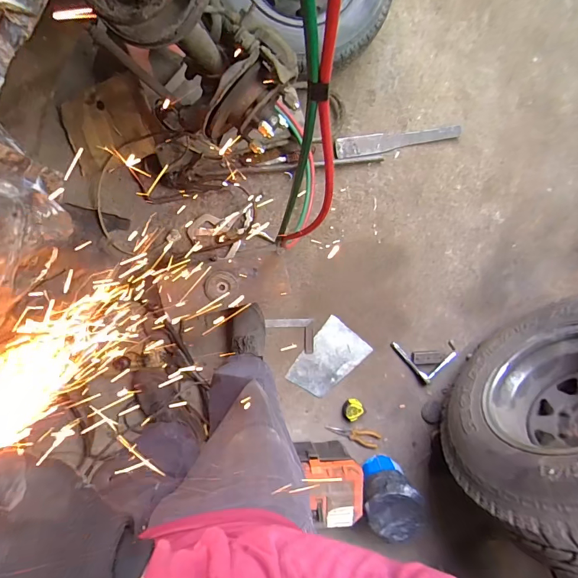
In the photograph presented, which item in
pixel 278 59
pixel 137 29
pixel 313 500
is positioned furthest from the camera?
pixel 313 500

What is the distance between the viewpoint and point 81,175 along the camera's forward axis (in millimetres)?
1128

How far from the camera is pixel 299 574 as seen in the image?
26.4cm

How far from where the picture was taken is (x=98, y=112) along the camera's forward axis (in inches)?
41.92

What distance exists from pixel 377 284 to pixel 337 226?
236mm

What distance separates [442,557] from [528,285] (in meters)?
1.099

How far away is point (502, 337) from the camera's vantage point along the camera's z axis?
1245 mm

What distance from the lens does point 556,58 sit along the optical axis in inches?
46.26

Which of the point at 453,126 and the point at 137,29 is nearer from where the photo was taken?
the point at 137,29

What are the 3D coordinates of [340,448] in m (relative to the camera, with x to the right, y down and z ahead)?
(0.176, 0.550, 1.325)

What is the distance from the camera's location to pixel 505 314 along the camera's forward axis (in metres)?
1.266

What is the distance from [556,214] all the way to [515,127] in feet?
1.029

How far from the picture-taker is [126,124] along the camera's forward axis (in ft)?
3.467

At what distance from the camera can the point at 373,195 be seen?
1224mm

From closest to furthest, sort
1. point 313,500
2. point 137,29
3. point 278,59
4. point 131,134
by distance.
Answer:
point 137,29, point 278,59, point 131,134, point 313,500

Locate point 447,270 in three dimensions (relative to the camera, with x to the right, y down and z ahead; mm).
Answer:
(536, -61, 1296)

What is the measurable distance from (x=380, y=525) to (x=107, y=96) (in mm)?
1528

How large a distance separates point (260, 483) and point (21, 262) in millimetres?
420

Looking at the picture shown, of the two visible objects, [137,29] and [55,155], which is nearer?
[137,29]

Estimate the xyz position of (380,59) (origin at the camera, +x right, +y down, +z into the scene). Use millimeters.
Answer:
(281, -703, 1175)

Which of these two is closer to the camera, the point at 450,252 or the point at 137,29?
the point at 137,29

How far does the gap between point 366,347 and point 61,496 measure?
115.6cm

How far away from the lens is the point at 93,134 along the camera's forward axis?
1.092 metres
